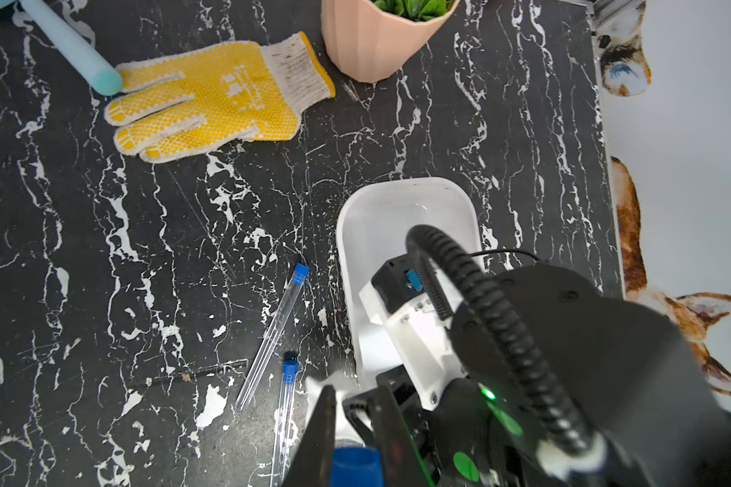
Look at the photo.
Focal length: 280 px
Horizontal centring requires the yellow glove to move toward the right.
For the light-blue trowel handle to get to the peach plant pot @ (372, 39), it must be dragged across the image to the right.
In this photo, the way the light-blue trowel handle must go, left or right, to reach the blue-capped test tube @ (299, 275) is right.
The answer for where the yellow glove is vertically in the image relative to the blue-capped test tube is up.
